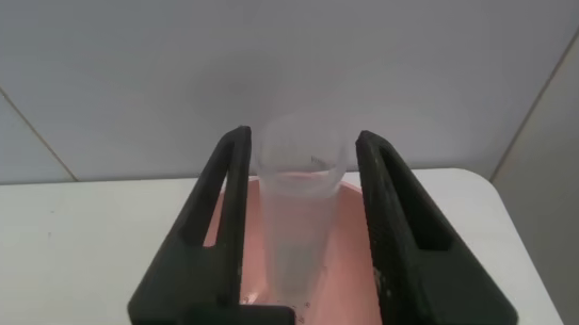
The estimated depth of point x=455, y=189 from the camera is 0.298 meters.
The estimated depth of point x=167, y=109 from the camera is 0.263 meters.
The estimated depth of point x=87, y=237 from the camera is 0.285 meters.
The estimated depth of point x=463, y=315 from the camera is 0.065 meters.
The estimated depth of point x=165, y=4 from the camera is 0.202 meters.
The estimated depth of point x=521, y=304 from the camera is 0.235 meters.
